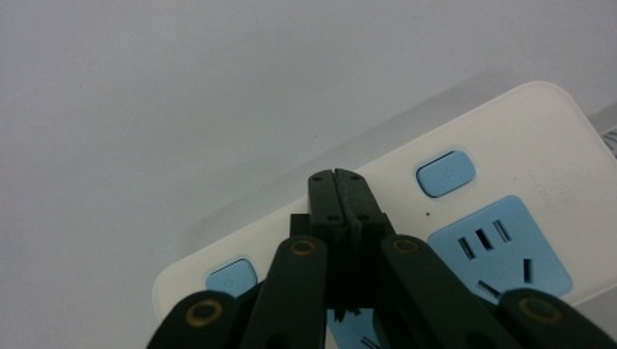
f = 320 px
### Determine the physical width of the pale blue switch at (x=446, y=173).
0.012m.

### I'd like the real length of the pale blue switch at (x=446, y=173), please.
0.019m.

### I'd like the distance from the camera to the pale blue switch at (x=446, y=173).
0.108m.

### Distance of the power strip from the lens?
0.107m.

